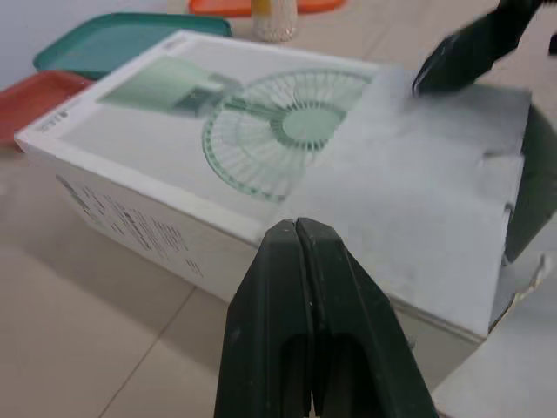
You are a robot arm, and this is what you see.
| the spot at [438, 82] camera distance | 19 cm |
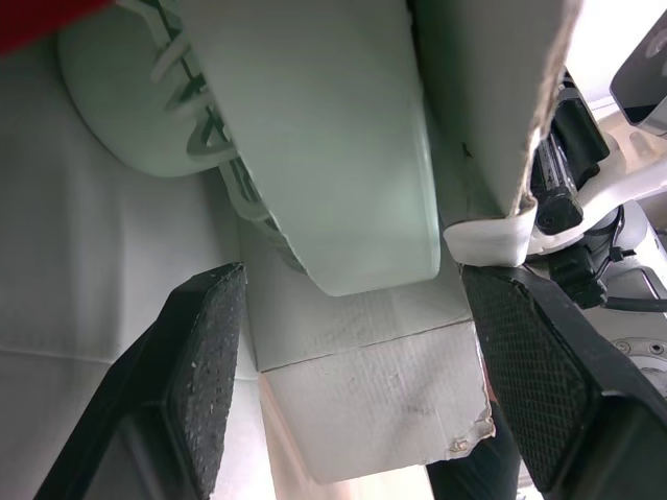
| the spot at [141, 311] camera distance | 10 cm |
